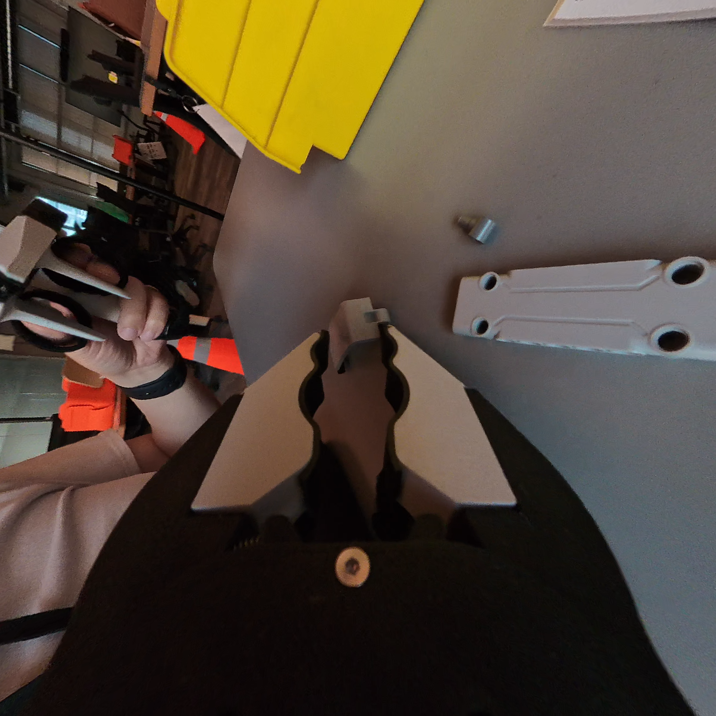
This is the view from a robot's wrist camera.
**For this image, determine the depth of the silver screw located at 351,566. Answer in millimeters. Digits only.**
53

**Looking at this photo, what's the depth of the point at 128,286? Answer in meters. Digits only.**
0.230

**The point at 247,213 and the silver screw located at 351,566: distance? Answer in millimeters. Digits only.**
371

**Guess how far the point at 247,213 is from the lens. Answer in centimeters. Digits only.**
34.0

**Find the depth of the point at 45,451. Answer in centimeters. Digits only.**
350.9

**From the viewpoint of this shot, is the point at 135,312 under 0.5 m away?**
Yes.

